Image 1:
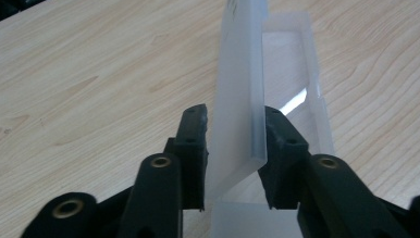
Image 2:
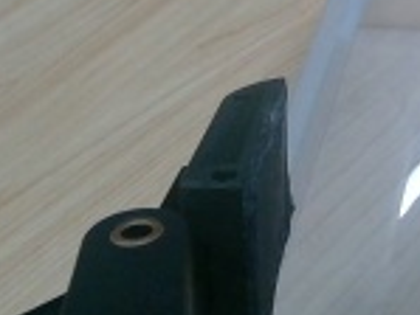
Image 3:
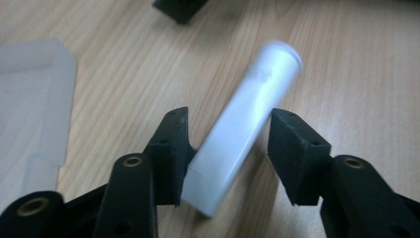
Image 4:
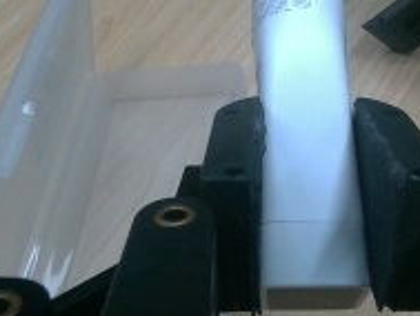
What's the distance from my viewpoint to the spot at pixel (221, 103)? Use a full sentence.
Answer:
From the viewpoint of this photo, the spot at pixel (221, 103) is 23.0 cm away.
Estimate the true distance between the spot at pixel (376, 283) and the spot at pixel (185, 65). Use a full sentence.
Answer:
The real-world distance between the spot at pixel (376, 283) and the spot at pixel (185, 65) is approximately 18.5 cm.
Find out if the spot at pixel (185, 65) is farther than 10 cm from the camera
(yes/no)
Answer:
yes
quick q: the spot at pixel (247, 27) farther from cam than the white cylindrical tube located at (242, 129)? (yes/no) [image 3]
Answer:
yes
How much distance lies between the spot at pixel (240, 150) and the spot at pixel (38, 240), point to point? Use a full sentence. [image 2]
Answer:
The 3D distance between the spot at pixel (240, 150) and the spot at pixel (38, 240) comes to 18.0 cm.
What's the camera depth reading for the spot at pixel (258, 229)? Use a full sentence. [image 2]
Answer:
Relative to the camera, the spot at pixel (258, 229) sits at a depth of 7.9 cm.
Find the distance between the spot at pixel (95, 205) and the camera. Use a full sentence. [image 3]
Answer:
The spot at pixel (95, 205) has a depth from the camera of 6.6 cm.
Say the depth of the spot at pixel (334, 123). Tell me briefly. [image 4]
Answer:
The spot at pixel (334, 123) sits 9.8 cm from the camera.
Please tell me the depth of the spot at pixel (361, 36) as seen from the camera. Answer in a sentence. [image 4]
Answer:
The camera's distance to the spot at pixel (361, 36) comes out to 23.2 cm.
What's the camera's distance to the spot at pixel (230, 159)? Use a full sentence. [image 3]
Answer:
From the lens, the spot at pixel (230, 159) is about 9.6 cm away.
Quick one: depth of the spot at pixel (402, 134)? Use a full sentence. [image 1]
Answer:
Judging by eye, the spot at pixel (402, 134) is 16.0 cm from the camera.
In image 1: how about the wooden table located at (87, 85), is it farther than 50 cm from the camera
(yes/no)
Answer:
no
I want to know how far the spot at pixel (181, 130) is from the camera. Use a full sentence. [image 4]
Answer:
Judging by eye, the spot at pixel (181, 130) is 22.8 cm from the camera.
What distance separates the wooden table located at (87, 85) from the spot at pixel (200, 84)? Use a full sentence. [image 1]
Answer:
The spot at pixel (200, 84) lies at a distance from the wooden table located at (87, 85) of about 11.5 cm.
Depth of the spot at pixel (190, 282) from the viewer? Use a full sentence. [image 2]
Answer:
The spot at pixel (190, 282) lies at roughly 6.7 cm from the camera.
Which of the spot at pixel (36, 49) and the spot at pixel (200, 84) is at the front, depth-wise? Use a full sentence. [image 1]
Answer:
Between the spot at pixel (36, 49) and the spot at pixel (200, 84), the one closer to the camera is the spot at pixel (200, 84).
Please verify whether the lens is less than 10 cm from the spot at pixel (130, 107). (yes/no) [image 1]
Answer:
no
